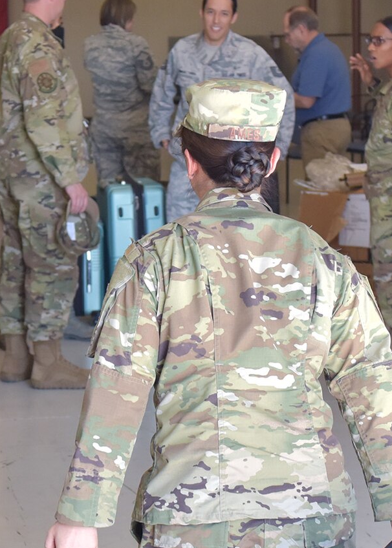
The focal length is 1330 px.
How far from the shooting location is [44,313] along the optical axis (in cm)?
536

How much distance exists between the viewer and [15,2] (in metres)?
15.5

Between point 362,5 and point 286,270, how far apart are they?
48.7 ft

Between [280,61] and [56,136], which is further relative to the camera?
[280,61]

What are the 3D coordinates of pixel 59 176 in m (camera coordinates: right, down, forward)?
(-0.52, -0.37, 5.11)

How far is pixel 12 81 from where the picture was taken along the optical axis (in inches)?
204

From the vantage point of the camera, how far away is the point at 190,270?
1855mm

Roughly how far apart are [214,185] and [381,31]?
3.35 m

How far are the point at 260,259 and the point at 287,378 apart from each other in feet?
0.56

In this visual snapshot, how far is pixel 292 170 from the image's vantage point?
38.7 ft

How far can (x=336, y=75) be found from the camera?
7939 millimetres

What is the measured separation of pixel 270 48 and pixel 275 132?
1325 centimetres

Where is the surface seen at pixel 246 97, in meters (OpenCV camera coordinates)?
(0.07, -0.24, 1.86)

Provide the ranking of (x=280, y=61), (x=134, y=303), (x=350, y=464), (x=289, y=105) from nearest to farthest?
1. (x=134, y=303)
2. (x=350, y=464)
3. (x=289, y=105)
4. (x=280, y=61)

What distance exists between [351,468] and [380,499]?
105 inches

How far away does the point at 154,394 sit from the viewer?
1.96 m

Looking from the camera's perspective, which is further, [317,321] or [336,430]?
[336,430]

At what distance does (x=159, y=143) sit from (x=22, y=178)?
4.20 ft

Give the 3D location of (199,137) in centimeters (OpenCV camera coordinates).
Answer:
(0, -19, 191)

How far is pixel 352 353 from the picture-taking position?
6.28 ft

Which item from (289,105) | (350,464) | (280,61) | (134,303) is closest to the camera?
(134,303)

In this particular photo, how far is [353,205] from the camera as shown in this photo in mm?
6804
